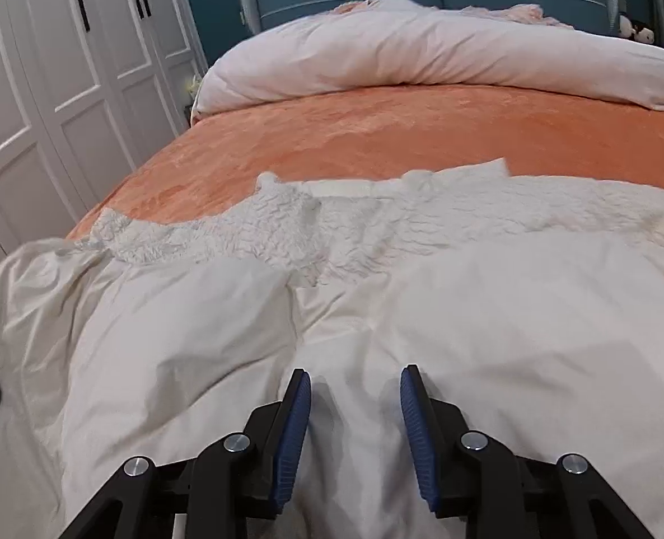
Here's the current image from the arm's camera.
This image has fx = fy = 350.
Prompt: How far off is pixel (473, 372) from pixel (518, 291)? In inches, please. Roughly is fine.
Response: Around 2 inches.

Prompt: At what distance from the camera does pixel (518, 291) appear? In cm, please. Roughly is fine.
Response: Pixel (518, 291) sits about 14 centimetres away.

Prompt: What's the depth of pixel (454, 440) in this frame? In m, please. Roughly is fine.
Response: About 0.07 metres.

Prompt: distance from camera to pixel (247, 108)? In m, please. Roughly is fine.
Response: It's 0.88 metres away.

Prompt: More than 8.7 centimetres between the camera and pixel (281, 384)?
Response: yes

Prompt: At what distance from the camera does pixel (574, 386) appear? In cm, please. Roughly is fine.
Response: Depth: 9 centimetres.

